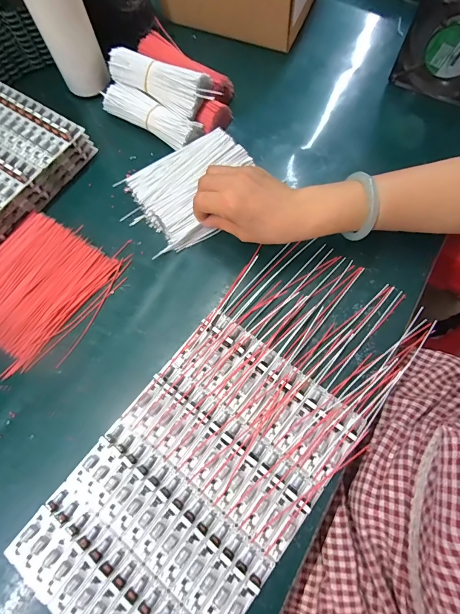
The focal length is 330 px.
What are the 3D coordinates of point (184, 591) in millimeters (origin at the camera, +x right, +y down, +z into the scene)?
(-39, 245, 287)

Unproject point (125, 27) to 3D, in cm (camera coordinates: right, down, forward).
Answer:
(-16.0, -42.9, 51.0)

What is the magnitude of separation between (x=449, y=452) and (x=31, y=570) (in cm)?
36.8

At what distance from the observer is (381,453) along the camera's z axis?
372 mm

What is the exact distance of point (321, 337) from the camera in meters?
0.359

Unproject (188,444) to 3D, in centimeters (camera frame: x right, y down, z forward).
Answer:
(-4.1, 13.4, 32.5)

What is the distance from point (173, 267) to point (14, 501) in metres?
0.279

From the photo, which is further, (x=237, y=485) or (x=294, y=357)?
(x=294, y=357)

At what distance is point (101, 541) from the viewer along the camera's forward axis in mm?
299

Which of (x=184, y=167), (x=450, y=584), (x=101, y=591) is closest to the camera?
(x=450, y=584)

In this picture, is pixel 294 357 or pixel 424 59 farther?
pixel 424 59

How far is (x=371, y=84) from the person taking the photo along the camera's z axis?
0.479m

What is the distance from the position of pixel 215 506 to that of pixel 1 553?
0.650ft

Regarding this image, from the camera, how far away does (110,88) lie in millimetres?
452

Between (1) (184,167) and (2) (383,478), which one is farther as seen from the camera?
(1) (184,167)

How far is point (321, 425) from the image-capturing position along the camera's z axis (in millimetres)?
322

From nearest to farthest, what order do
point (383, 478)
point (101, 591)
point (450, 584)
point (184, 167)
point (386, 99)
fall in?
point (450, 584), point (101, 591), point (383, 478), point (184, 167), point (386, 99)

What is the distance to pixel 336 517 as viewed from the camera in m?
0.358

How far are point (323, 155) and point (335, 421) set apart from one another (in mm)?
331

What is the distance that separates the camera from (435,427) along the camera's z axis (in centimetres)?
36.9

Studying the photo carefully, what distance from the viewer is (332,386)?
0.342 m

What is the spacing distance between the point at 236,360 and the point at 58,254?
24.1 centimetres

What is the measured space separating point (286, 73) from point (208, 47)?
0.430 ft
